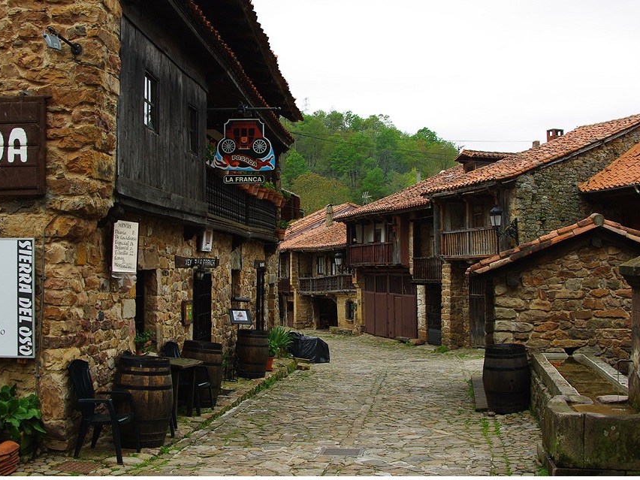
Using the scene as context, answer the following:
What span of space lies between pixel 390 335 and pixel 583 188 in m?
12.3

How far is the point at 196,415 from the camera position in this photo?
8.90 meters

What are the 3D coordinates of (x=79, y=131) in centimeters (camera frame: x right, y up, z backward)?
(-236, 107, -662)

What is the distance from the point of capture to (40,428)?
6314 millimetres

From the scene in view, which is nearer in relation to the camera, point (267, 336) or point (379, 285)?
point (267, 336)

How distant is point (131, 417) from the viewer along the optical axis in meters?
6.84

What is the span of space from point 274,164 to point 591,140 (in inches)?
529

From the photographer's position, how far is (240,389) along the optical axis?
439 inches

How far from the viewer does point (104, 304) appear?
7.41m

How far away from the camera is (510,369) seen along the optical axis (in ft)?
30.9

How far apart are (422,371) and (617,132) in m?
10.4

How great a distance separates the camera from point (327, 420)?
9.56 metres

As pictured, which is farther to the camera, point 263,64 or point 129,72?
point 263,64

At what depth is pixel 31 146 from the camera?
6.56 metres

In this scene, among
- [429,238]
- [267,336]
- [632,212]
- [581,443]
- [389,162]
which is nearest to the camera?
[581,443]

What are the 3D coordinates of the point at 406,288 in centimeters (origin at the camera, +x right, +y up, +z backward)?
(368, -209, -2894)

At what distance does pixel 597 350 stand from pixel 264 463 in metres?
5.83

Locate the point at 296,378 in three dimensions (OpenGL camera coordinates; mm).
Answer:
(-496, -2913, -14161)

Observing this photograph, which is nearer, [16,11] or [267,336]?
[16,11]

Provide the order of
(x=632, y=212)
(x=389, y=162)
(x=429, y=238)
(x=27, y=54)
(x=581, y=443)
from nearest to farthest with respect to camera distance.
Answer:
1. (x=581, y=443)
2. (x=27, y=54)
3. (x=632, y=212)
4. (x=429, y=238)
5. (x=389, y=162)

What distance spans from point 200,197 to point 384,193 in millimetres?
46446

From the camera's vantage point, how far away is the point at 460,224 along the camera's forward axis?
2398 cm

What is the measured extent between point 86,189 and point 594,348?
7658 mm
